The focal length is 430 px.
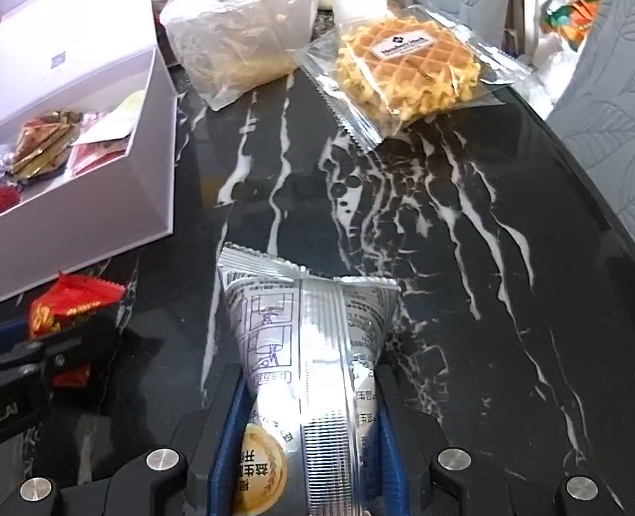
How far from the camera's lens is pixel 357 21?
33.4cm

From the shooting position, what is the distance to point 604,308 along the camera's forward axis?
159 millimetres

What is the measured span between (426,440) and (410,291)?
107 mm

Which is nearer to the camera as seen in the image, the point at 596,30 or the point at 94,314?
the point at 94,314

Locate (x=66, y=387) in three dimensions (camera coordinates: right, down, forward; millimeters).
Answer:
(-126, 65, 185)

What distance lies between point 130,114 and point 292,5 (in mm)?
164

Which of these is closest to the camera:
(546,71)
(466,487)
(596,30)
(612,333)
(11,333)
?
(466,487)

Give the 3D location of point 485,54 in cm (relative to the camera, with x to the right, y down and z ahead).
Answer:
(10.9, -13.1, 24.3)

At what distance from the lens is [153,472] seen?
0.230ft

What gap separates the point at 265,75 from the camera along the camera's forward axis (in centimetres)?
35.6

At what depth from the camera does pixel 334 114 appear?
307mm

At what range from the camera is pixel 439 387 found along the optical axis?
0.154m

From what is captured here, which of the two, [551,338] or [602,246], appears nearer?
[551,338]

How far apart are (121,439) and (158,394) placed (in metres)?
0.027

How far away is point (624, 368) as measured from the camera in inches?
5.44

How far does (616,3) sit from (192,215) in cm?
53.2

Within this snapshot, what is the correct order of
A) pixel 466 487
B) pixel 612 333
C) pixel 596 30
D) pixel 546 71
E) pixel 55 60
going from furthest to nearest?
pixel 546 71 > pixel 596 30 > pixel 55 60 > pixel 612 333 > pixel 466 487

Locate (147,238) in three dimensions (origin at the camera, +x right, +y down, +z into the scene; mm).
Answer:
(-102, -12, 246)

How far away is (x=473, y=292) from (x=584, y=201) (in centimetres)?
9.2

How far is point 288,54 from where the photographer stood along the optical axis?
357 millimetres

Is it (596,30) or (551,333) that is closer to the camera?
(551,333)

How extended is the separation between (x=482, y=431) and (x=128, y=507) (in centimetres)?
12.2

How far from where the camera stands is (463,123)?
269mm
